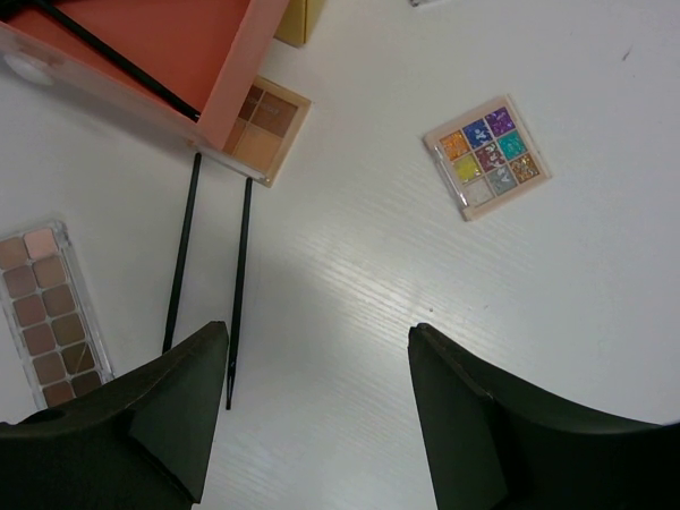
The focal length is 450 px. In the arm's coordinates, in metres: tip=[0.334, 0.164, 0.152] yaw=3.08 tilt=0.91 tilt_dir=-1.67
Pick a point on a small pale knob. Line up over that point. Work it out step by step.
Small pale knob: pixel (31, 68)
Spot straight below the gripper: (310, 308)
Error right in the picture ≈ -0.132 m
Error up in the picture ≈ 0.118 m
Picture right, in the arm's axes = (cos(yaw), sin(yaw)) = (cos(3.08), sin(3.08)) = (-0.998, 0.062)
Picture up, in the arm's axes = (-sin(yaw), cos(yaw)) = (-0.062, -0.998)
Move = error right × picture right + error up × picture up = -0.132 × (-0.998, 0.062) + 0.118 × (-0.062, -0.998) = (0.124, -0.126) m
Target = tip + move = (0.334, 0.164) + (0.124, -0.126) = (0.458, 0.038) m
Length of the move = √(0.124² + (-0.126)²) = 0.177 m
Lined up before moving (within 0.02 m)? 0.177 ≥ 0.02, so no
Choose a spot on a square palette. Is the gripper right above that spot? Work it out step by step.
Square palette: pixel (487, 158)
Spot straight below the gripper: (310, 308)
Error right in the picture ≈ 0.131 m
Error up in the picture ≈ 0.108 m
Picture right, in the arm's axes = (cos(yaw), sin(yaw)) = (cos(3.08), sin(3.08)) = (-0.998, 0.062)
Picture up, in the arm's axes = (-sin(yaw), cos(yaw)) = (-0.062, -0.998)
Move = error right × picture right + error up × picture up = 0.131 × (-0.998, 0.062) + 0.108 × (-0.062, -0.998) = (-0.137, -0.100) m
Target = tip + move = (0.334, 0.164) + (-0.137, -0.100) = (0.197, 0.064) m
Length of the move = √((-0.137)² + (-0.100)²) = 0.170 m
Lined up (within 0.02 m)? 0.170 ≥ 0.02, so no
